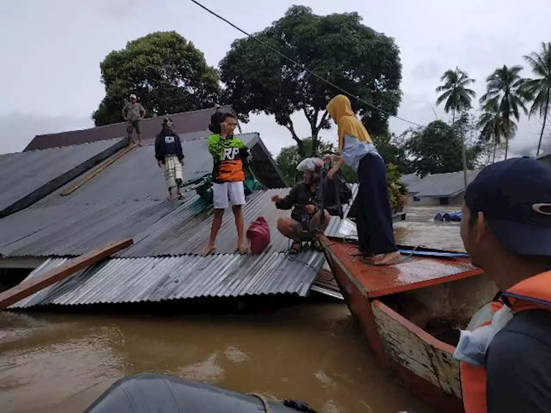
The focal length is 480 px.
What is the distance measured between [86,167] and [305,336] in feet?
30.5

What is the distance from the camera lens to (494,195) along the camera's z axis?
3.58 feet

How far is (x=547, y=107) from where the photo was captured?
120 ft

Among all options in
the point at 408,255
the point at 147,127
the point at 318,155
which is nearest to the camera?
the point at 408,255

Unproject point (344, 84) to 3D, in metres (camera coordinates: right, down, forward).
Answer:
(3.59, -6.32, 24.78)

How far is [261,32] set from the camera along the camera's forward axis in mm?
28000

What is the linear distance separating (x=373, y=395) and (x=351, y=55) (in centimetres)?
2366

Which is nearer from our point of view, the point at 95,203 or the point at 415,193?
the point at 95,203

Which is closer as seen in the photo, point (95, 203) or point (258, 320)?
point (258, 320)

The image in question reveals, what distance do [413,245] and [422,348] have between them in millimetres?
2659

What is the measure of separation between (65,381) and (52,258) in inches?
144

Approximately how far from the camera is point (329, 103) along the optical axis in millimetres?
4738

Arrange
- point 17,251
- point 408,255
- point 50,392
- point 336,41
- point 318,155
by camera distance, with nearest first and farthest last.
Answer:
point 50,392, point 408,255, point 318,155, point 17,251, point 336,41

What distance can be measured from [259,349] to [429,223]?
1959 centimetres

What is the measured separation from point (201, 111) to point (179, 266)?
390 inches

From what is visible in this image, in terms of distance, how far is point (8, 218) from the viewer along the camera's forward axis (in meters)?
9.51

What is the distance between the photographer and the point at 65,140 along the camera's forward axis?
58.4 feet

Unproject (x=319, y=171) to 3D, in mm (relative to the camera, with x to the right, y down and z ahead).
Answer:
(510, -405, 5508)

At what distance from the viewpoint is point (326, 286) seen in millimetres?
5516

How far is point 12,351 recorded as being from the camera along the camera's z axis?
453 centimetres

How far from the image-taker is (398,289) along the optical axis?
3469mm

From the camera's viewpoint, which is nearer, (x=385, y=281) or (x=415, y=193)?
(x=385, y=281)

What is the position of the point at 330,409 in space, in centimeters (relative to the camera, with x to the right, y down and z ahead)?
(37, 138, 323)
